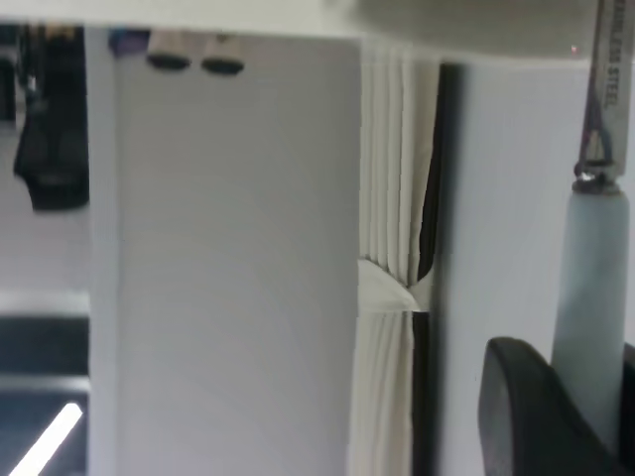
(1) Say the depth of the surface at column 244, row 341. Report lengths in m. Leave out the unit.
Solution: 1.45
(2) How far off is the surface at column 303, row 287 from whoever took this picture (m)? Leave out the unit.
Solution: 1.42
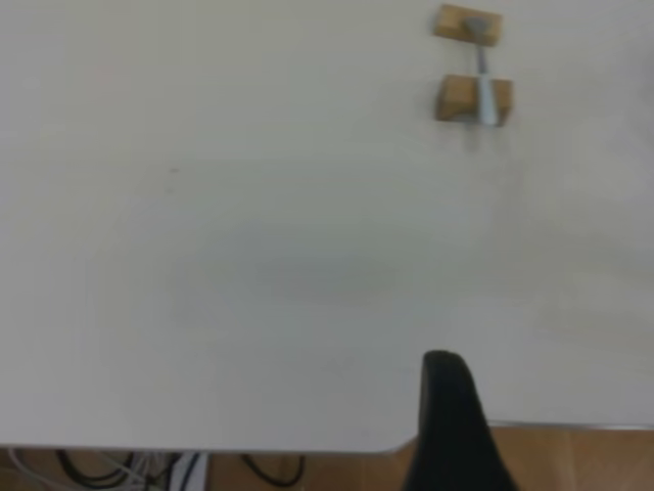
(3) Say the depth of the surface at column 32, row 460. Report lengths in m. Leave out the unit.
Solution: 1.33
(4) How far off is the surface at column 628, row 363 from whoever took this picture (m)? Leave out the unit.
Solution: 0.49
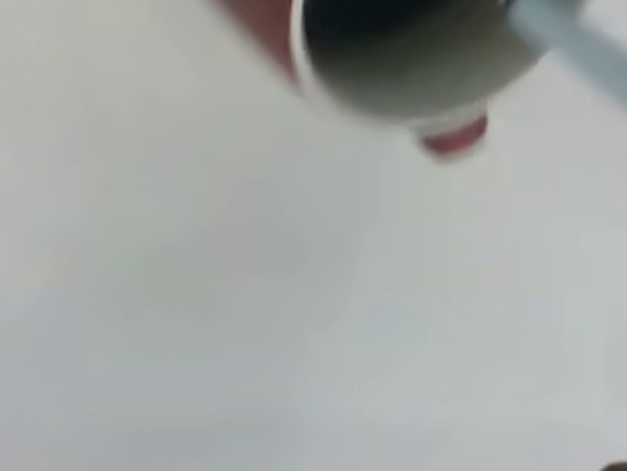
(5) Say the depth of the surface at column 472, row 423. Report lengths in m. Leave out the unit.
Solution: 0.58
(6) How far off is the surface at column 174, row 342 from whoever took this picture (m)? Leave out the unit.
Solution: 0.45
